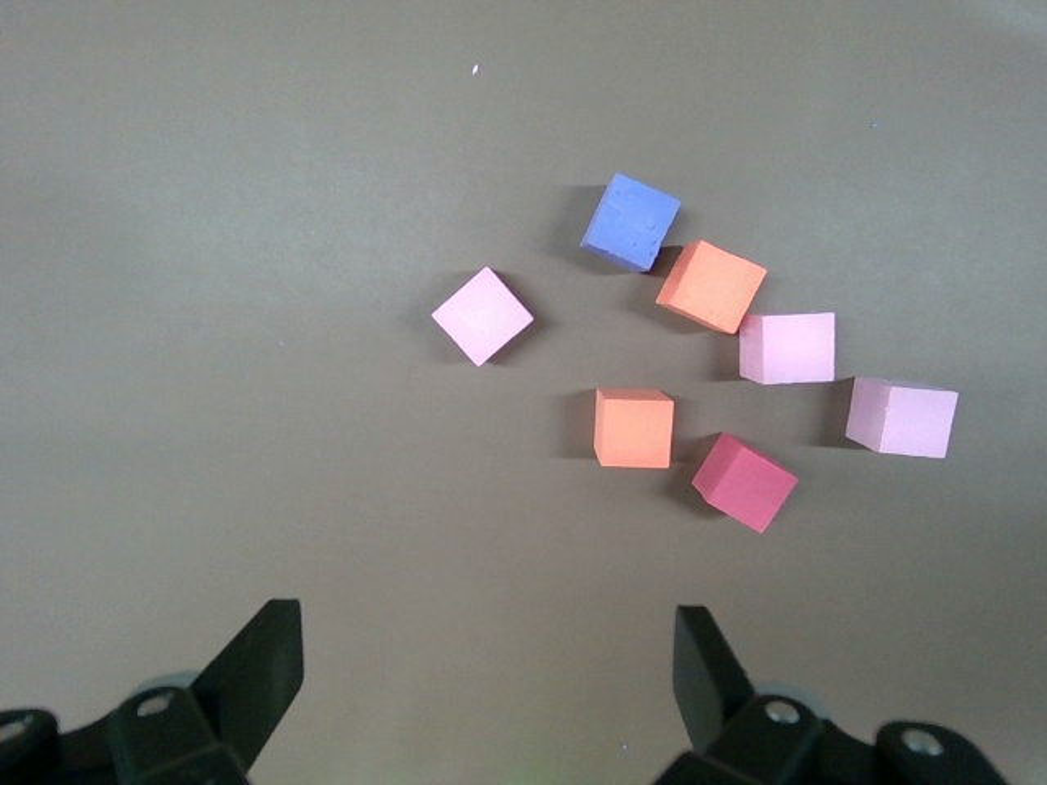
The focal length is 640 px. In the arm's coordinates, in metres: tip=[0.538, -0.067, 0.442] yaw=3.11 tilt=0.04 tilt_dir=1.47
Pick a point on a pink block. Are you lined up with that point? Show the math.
Pink block: pixel (740, 481)
Where the gripper would land: (519, 404)
Gap right in the picture: about 0.196 m
Gap up in the picture: about -0.065 m
Picture right, in the arm's axes = (cos(yaw), sin(yaw)) = (cos(3.11), sin(3.11)) = (-1.000, 0.032)
Picture up, in the arm's axes = (-sin(yaw), cos(yaw)) = (-0.032, -1.000)
Move = gap right * picture right + gap up * picture up = 0.196 * (-1.000, 0.032) + (-0.065) * (-0.032, -1.000) = (-0.194, 0.071) m
Target = tip + move = (0.538, -0.067) + (-0.194, 0.071) = (0.344, 0.004) m
Distance to move = sqrt((-0.194)^2 + 0.071^2) = 0.207 m
Lined up (within 0.02 m)? 0.207 >= 0.02, so no
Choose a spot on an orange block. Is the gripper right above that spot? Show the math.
Orange block: pixel (710, 287)
Where the gripper would land: (519, 404)
Gap right in the picture: about 0.164 m
Gap up in the picture: about 0.106 m
Picture right, in the arm's axes = (cos(yaw), sin(yaw)) = (cos(3.11), sin(3.11)) = (-1.000, 0.032)
Picture up, in the arm's axes = (-sin(yaw), cos(yaw)) = (-0.032, -1.000)
Move = gap right * picture right + gap up * picture up = 0.164 * (-1.000, 0.032) + 0.106 * (-0.032, -1.000) = (-0.167, -0.101) m
Target = tip + move = (0.538, -0.067) + (-0.167, -0.101) = (0.371, -0.168) m
Distance to move = sqrt((-0.167)^2 + (-0.101)^2) = 0.195 m
Lined up (within 0.02 m)? 0.195 >= 0.02, so no
